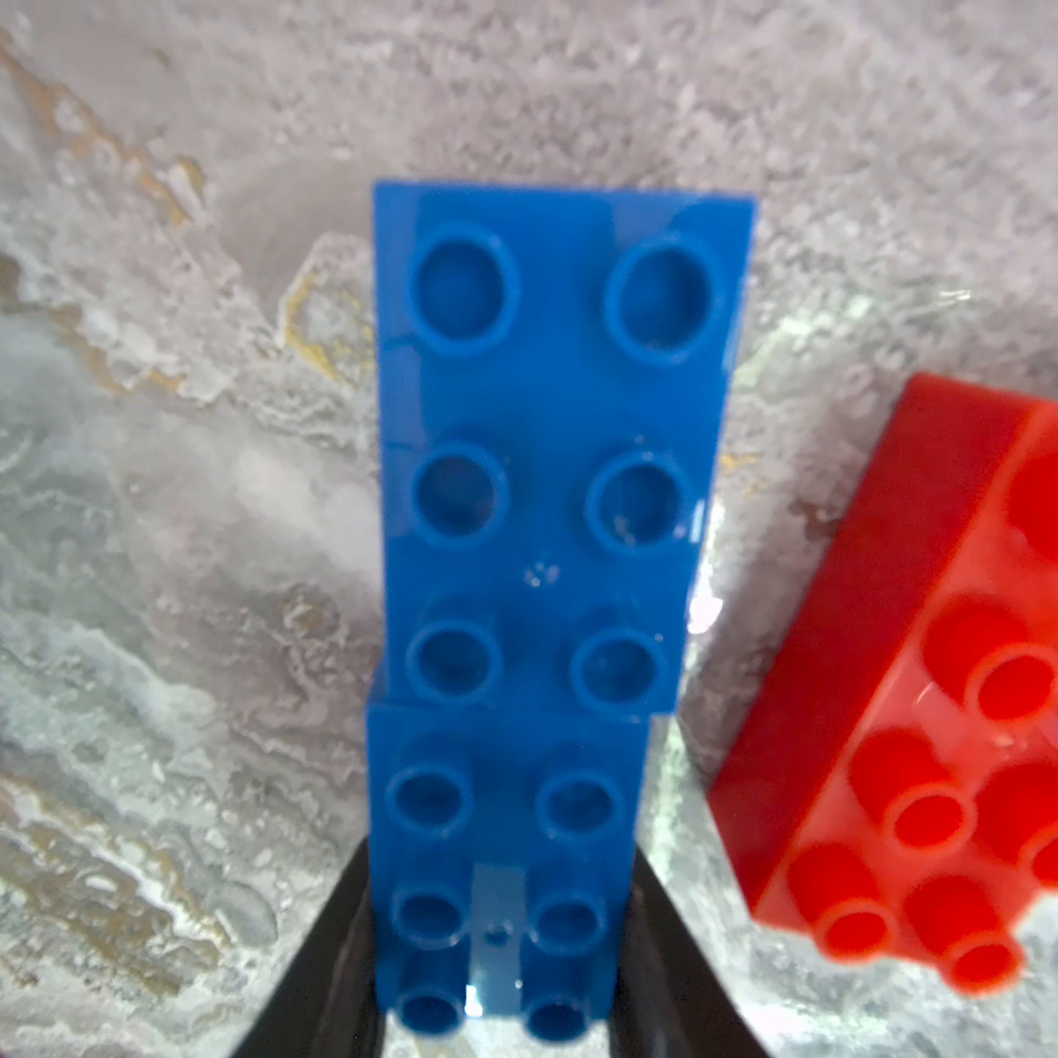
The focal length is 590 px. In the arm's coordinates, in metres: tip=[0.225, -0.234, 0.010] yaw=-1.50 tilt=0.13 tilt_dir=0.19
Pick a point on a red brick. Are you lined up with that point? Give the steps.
Red brick: at (986, 714)
Where the gripper would land: (497, 856)
Offset right in the image ≈ 0.048 m
Offset up in the image ≈ 0.044 m
Image right, in the arm's axes = (cos(yaw), sin(yaw)) = (cos(-1.50), sin(-1.50)) = (0.071, -0.997)
Image up, in the arm's axes = (-sin(yaw), cos(yaw)) = (0.997, 0.071)
Move = offset right · image right + offset up · image up = 0.048 · (0.071, -0.997) + 0.044 · (0.997, 0.071) = (0.047, -0.045) m
Goal = tip + move = (0.225, -0.234) + (0.047, -0.045) = (0.272, -0.279) m
Distance to move = √(0.047² + (-0.045)²) = 0.065 m
Lined up (within 0.02 m)? 0.065 ≥ 0.02, so no
